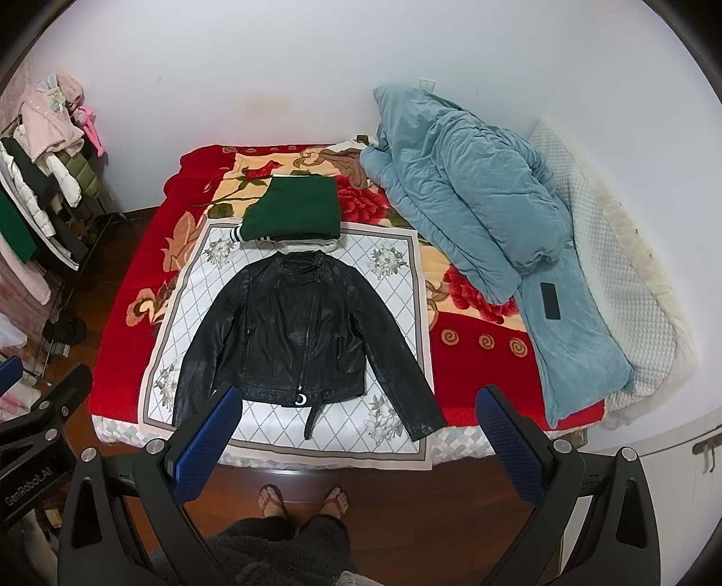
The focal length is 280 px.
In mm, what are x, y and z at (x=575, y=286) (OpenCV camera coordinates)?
(925, -87, 926)

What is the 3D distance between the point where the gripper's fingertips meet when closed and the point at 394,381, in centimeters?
64.3

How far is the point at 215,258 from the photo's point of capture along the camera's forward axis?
0.910 metres

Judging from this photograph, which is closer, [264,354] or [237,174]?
[264,354]

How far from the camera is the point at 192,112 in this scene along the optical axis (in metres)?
1.053

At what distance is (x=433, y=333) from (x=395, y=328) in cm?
13.0

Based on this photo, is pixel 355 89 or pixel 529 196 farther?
pixel 355 89

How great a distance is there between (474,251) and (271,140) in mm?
1244

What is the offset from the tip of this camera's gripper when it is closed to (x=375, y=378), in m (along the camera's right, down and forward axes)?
(0.043, 0.164, 0.625)

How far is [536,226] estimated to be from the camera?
2.561ft

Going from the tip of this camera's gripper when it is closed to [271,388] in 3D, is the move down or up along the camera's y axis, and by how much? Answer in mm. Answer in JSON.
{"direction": "down", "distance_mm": 180}

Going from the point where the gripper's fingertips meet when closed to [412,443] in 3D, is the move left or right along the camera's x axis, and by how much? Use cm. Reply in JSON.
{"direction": "right", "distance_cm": 14.3}

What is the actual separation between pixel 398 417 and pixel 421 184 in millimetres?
852

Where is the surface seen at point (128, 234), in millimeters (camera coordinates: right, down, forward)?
(-1671, -523, 1445)

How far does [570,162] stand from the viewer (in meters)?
0.946

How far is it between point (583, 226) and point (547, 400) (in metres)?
0.805

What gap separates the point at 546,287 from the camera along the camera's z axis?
0.935 metres

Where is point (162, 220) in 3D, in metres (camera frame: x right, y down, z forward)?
(-0.877, -0.382, 0.967)

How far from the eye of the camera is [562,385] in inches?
29.87

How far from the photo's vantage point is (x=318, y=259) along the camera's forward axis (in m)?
0.913

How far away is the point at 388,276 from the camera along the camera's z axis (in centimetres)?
94.2

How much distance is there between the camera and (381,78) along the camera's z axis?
3.406 feet

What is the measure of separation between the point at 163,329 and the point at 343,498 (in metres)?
0.927

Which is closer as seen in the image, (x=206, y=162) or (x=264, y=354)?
(x=264, y=354)

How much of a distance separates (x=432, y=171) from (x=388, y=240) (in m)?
0.352
